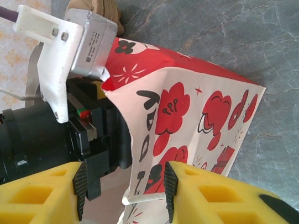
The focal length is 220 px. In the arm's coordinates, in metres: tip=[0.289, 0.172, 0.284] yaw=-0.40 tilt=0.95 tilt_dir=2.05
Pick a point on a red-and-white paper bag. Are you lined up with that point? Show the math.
Red-and-white paper bag: pixel (188, 114)
Going straight down, the gripper lands at: (277, 130)
Offset right in the image: about -0.022 m
Offset up in the image: about 0.022 m
Image right, in the arm's axes = (cos(yaw), sin(yaw)) = (cos(-0.40), sin(-0.40)) = (0.921, -0.389)
Image up, in the arm's axes = (-sin(yaw), cos(yaw)) = (0.389, 0.921)
Move = offset right * image right + offset up * image up = -0.022 * (0.921, -0.389) + 0.022 * (0.389, 0.921) = (-0.012, 0.029) m
New position = tip + move = (0.289, 0.172) + (-0.012, 0.029) = (0.277, 0.201) m
Distance to move = sqrt((-0.012)^2 + 0.029^2) = 0.031 m
Lined up (within 0.02 m)? 0.031 >= 0.02, so no
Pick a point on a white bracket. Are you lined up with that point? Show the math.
White bracket: pixel (53, 53)
Going straight down, the gripper lands at: (277, 130)
Offset right in the image: about -0.073 m
Offset up in the image: about 0.066 m
Image right, in the arm's axes = (cos(yaw), sin(yaw)) = (cos(-0.40), sin(-0.40)) = (0.921, -0.389)
Image up, in the arm's axes = (-sin(yaw), cos(yaw)) = (0.389, 0.921)
Move = offset right * image right + offset up * image up = -0.073 * (0.921, -0.389) + 0.066 * (0.389, 0.921) = (-0.042, 0.089) m
New position = tip + move = (0.289, 0.172) + (-0.042, 0.089) = (0.247, 0.261) m
Distance to move = sqrt((-0.042)^2 + 0.089^2) = 0.098 m
Lined up (within 0.02 m)? 0.098 >= 0.02, so no
